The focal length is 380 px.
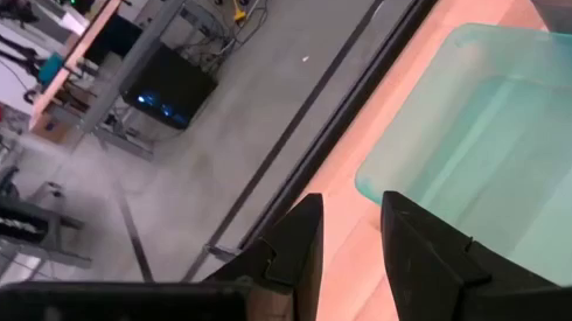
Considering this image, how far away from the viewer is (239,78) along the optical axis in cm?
271.3

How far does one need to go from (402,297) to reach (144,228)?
2.806 metres

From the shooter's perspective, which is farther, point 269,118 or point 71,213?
point 71,213

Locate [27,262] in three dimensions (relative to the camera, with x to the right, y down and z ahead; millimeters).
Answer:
(-1926, 757, 2963)

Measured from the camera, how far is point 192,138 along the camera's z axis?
281.3cm

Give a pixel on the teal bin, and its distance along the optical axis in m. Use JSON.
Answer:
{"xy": [520, 158], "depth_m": 0.313}

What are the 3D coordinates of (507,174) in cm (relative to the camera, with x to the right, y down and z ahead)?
(19.3, 1.2, 31.5)

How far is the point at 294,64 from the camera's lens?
2301 millimetres

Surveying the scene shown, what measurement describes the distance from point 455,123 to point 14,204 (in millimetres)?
3675

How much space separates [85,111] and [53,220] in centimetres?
101.5

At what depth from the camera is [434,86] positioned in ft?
1.164

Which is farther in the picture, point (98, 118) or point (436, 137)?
point (98, 118)

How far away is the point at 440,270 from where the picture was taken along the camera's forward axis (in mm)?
67

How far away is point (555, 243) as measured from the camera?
0.270 m

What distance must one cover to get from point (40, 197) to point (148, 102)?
2.411m

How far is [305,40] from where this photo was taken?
234.1 centimetres

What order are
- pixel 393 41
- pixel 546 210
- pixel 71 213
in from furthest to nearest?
pixel 71 213 > pixel 393 41 > pixel 546 210

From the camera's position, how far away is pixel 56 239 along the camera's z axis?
3.133 meters
